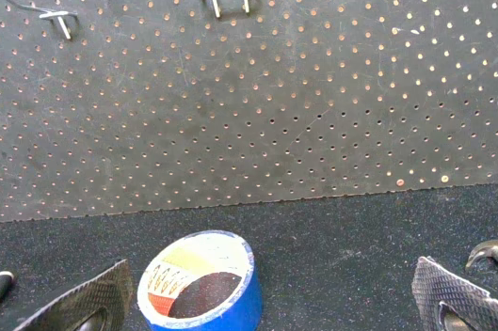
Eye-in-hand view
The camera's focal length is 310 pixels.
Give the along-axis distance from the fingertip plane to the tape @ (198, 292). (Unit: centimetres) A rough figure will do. 12
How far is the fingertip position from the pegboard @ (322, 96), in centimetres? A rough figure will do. 26
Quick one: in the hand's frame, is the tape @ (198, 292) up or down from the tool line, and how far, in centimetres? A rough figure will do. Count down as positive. 16
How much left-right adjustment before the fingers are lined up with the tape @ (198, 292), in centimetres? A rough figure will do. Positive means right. -7
